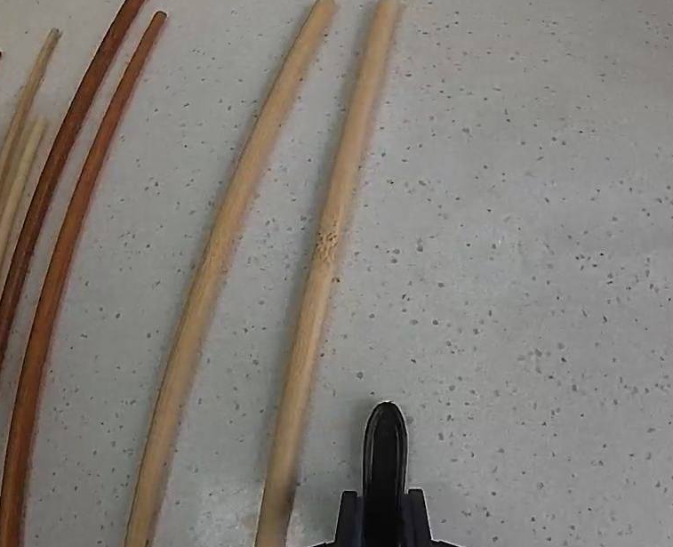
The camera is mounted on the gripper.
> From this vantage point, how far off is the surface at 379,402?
133 mm.
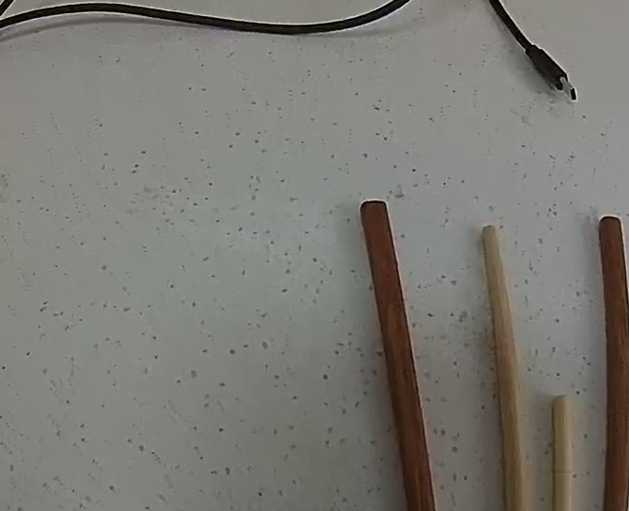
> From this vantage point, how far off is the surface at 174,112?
200 mm.
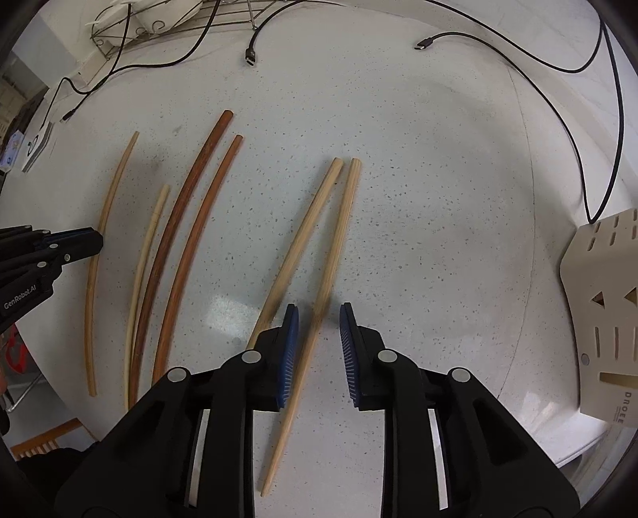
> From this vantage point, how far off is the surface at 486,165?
144 mm.
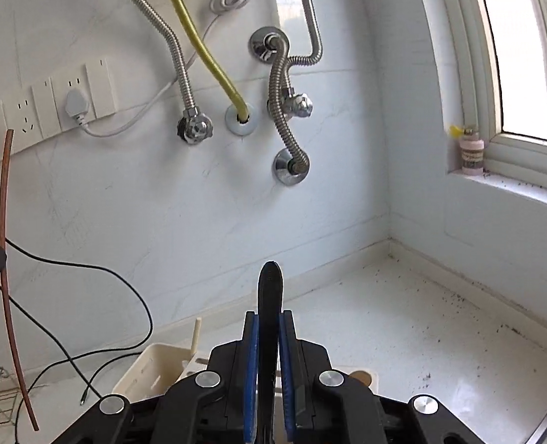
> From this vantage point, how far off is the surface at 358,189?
582 mm.
